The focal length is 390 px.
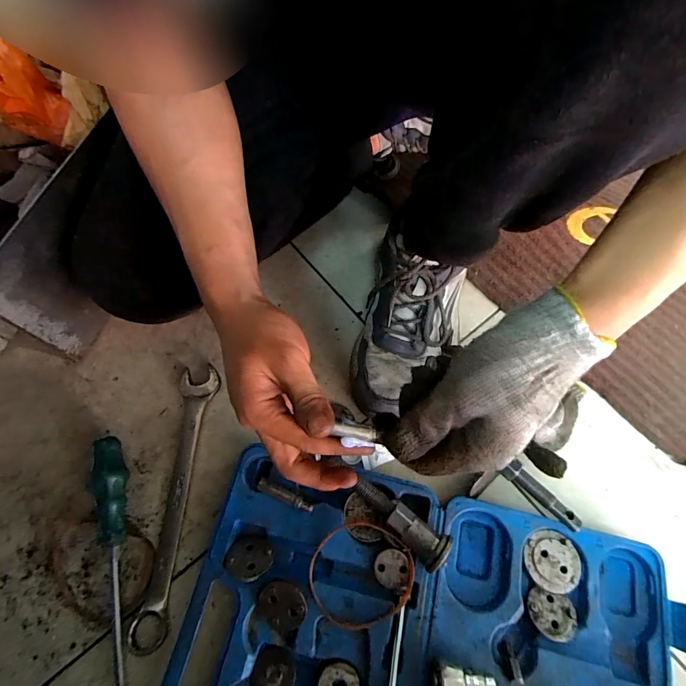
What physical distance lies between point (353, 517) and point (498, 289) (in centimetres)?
31.4

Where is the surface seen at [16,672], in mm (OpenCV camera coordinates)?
(-274, 276, 326)

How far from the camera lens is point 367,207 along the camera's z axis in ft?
1.73

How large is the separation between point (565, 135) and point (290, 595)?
35.9 centimetres

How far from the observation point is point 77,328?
416 mm

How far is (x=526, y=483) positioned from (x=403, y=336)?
0.18 m

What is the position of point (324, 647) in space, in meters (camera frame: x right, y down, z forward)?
(-0.015, 0.253, 0.324)

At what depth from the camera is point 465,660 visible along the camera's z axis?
0.32 m

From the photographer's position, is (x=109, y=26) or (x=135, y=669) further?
(x=135, y=669)

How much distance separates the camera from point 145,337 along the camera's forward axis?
0.45m

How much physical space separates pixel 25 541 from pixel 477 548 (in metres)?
0.43

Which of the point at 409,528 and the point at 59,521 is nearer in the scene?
the point at 409,528

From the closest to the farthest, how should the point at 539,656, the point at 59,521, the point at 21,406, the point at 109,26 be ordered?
the point at 109,26, the point at 539,656, the point at 59,521, the point at 21,406

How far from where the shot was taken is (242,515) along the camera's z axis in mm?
358

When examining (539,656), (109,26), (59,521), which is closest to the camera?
(109,26)

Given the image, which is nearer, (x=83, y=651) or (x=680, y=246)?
(x=680, y=246)

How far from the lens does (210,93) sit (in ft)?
0.99

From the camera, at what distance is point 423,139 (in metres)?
0.53

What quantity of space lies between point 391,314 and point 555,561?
0.27m

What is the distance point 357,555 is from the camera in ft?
1.13

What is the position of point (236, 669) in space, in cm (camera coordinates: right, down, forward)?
(-8.6, 26.3, 31.4)

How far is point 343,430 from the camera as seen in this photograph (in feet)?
0.83

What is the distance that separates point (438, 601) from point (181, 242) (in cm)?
36.1
